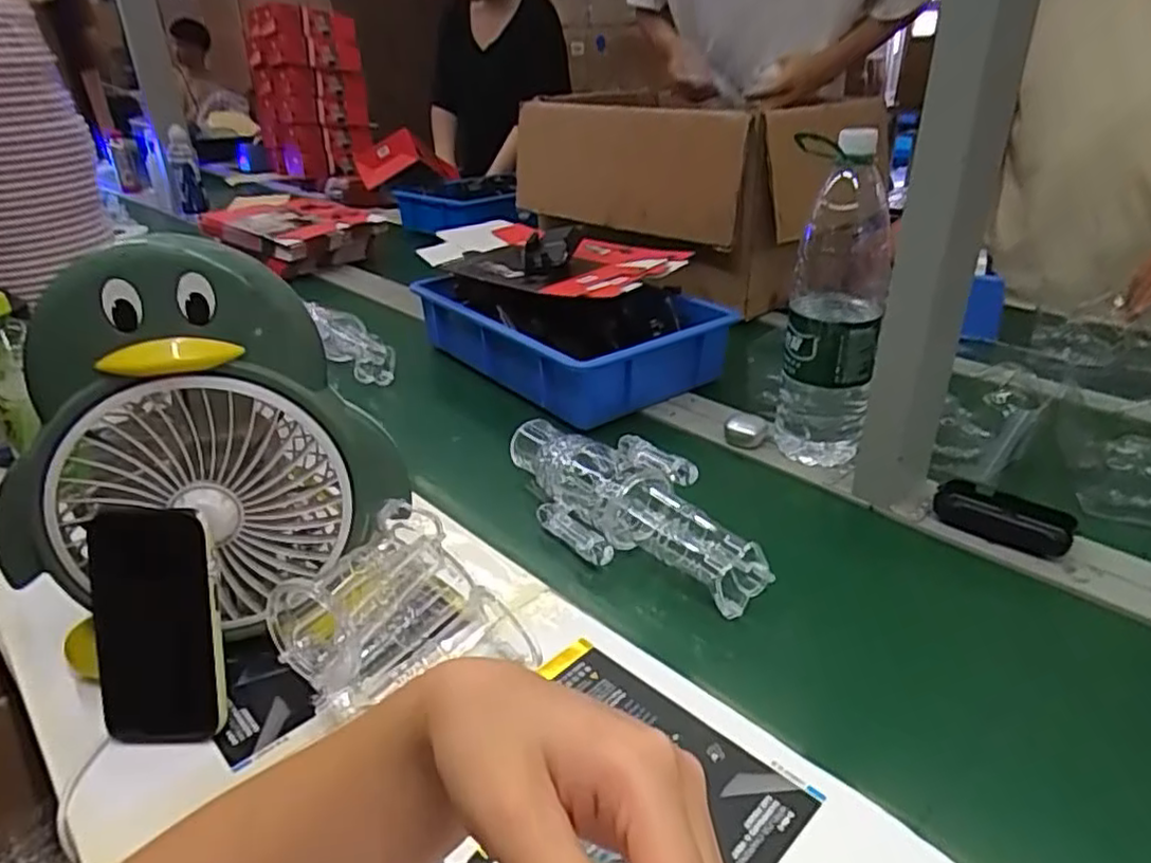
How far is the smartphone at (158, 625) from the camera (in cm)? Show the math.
Edges: (143, 507), (169, 744)
Physical span across the view ≈ 15.4 cm
Apparent span = √((169 - 143)² + (744 - 507)²) = 238 px
Focal length ≈ 720 px
Depth = focal length · physical span / apparent span = 720 · 15.4 / 238 = 46.6 cm
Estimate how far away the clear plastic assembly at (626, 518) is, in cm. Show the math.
Edges: (511, 456), (769, 564)
Physical span across the view ≈ 25.5 cm
Apparent span = √((769 - 511)² + (564 - 456)²) = 280 px
Depth = focal length · physical span / apparent span = 720 · 25.5 / 280 = 65.6 cm
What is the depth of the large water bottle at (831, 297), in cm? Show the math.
Edges: (849, 127), (822, 467)
Physical span across the view ≈ 33.9 cm
Apparent span = √((849 - 822)² + (467 - 127)²) = 341 px
Depth = focal length · physical span / apparent span = 720 · 33.9 / 341 = 71.6 cm
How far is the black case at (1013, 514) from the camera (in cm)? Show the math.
Edges: (933, 496), (1073, 541)
Physical span across the view ≈ 13.2 cm
Apparent span = √((1073 - 933)² + (541 - 496)²) = 147 px
Depth = focal length · physical span / apparent span = 720 · 13.2 / 147 = 64.7 cm
